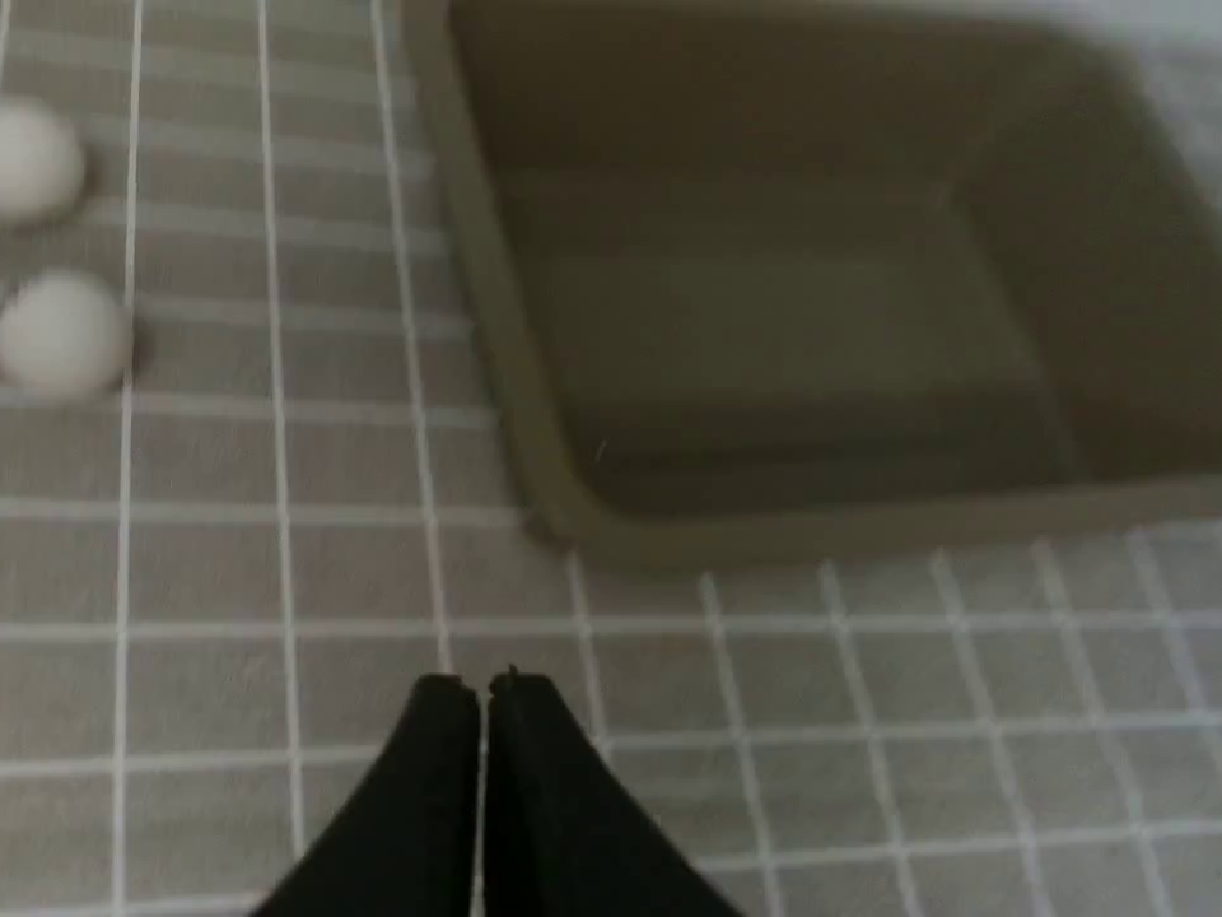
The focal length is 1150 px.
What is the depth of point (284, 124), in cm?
47.9
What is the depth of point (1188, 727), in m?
0.46
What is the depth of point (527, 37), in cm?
39.8
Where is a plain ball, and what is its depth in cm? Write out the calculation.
Position in the image: (18, 150)
Endpoints: (0, 103), (39, 221)
Span in pixels = sqrt((39 - 0)^2 + (221 - 103)^2) = 124 px
Physical span: about 4.3 cm
Distance = focal length * physical span / span in pixels = 1150 * 4.3 / 124 = 39.9 cm
